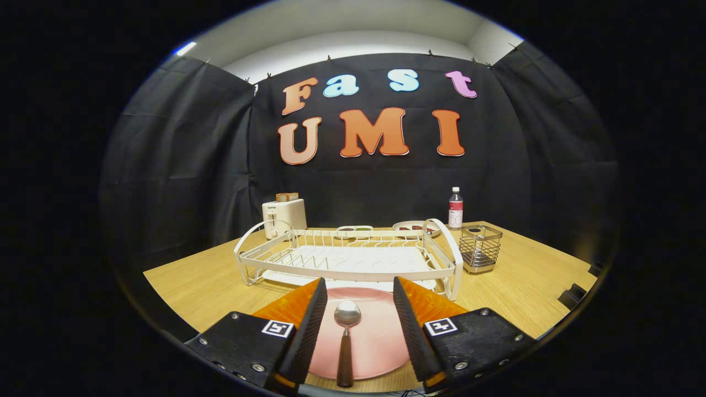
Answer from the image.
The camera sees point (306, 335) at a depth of 0.068 metres.
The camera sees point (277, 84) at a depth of 0.906 metres.
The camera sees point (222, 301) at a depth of 0.223 metres.
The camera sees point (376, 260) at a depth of 0.432 metres.
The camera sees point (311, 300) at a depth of 0.105 metres.
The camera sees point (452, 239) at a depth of 0.261 metres.
